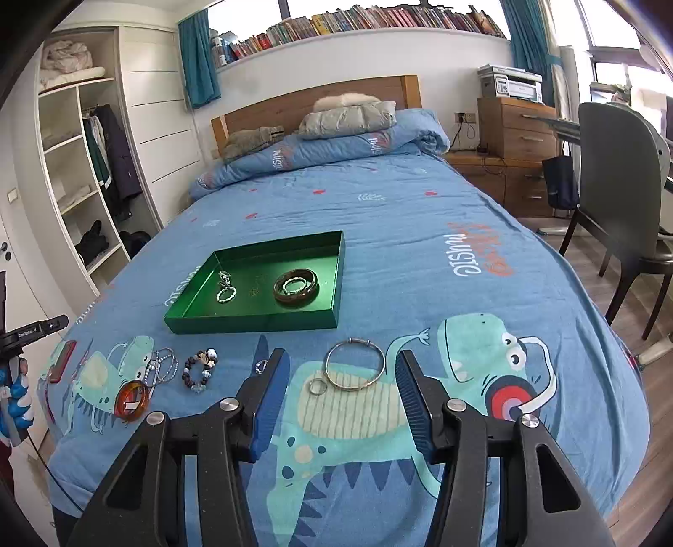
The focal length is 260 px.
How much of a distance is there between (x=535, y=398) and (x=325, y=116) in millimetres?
1460

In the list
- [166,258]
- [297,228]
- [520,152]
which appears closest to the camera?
[297,228]

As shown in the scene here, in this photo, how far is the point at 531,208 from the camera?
4.651 feet

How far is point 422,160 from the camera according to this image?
1.118 meters

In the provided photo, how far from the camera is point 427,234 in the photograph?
495 mm

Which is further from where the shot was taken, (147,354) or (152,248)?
(152,248)

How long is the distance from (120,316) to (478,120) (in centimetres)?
226.4

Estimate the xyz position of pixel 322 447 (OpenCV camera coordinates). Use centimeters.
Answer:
(-2.0, 15.6, 21.8)

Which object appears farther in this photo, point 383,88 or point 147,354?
point 383,88

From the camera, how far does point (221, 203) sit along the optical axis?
1060mm

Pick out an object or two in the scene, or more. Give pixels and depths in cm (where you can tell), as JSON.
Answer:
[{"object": "dark beaded bracelet", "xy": [198, 370]}, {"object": "bed", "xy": [419, 236], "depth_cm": 49.0}, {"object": "brown bangle", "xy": [295, 285]}, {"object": "twisted silver ring", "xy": [226, 295]}, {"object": "amber bangle", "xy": [131, 399]}, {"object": "small ring", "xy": [316, 387]}]

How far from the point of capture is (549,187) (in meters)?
1.147

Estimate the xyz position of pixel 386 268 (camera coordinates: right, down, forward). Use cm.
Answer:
(7.3, -3.1, 42.4)

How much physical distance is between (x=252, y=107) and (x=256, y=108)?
3.8 cm

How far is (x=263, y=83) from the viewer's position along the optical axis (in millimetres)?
1409

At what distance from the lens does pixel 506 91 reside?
1056 millimetres

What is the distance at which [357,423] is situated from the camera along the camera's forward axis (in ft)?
0.762

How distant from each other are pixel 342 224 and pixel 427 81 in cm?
160.6
